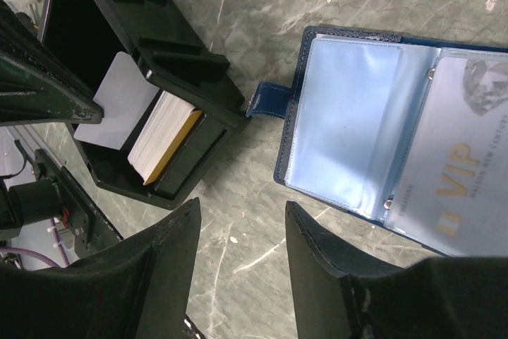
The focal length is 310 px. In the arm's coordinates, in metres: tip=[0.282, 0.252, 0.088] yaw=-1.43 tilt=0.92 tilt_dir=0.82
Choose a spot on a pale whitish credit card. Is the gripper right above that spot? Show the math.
Pale whitish credit card: pixel (468, 205)
Spot straight below the gripper: (308, 181)
Error right in the picture ≈ 0.086 m
Error up in the picture ≈ 0.003 m
Picture right, in the arm's axes = (cos(yaw), sin(yaw)) = (cos(-1.43), sin(-1.43)) = (0.140, -0.990)
Picture up, in the arm's axes = (-sin(yaw), cos(yaw)) = (0.990, 0.140)
Move = error right * picture right + error up * picture up = 0.086 * (0.140, -0.990) + 0.003 * (0.990, 0.140) = (0.015, -0.085) m
New position = tip + move = (0.282, 0.252) + (0.015, -0.085) = (0.297, 0.167) m
Distance to move = sqrt(0.015^2 + (-0.085)^2) = 0.086 m
Lined up (within 0.02 m)? 0.086 >= 0.02, so no
